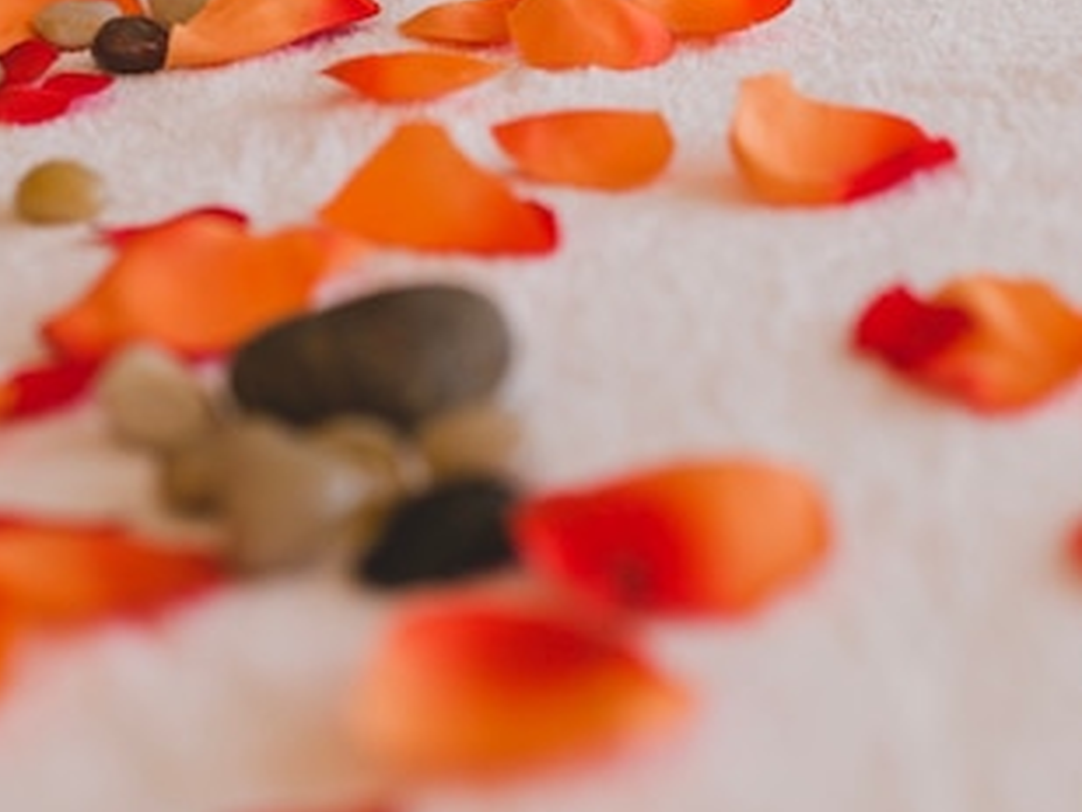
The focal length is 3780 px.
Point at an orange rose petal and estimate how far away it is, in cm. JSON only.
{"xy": [505, 691], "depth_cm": 66.7}
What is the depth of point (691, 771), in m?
0.658
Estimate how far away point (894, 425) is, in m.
0.748
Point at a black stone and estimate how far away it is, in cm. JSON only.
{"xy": [376, 358], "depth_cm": 74.3}
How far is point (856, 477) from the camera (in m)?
0.732
